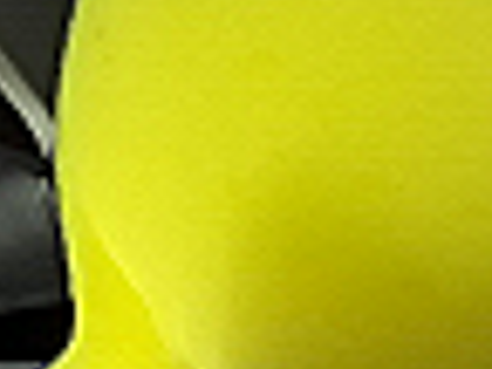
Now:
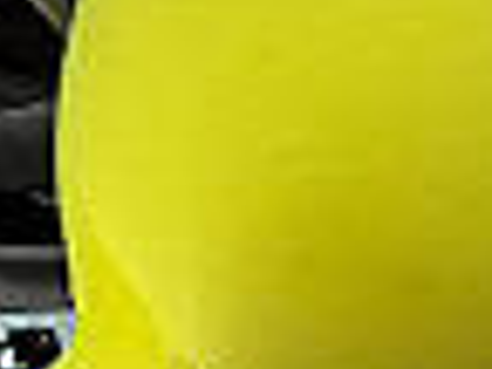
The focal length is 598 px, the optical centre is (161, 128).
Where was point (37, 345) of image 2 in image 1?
out of view
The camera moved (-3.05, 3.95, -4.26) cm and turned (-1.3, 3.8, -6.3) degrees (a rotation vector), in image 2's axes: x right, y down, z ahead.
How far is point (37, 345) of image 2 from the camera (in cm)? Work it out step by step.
Same point in image 1: out of view, so can't triangulate
Estimated depth ≈ 42.9 cm
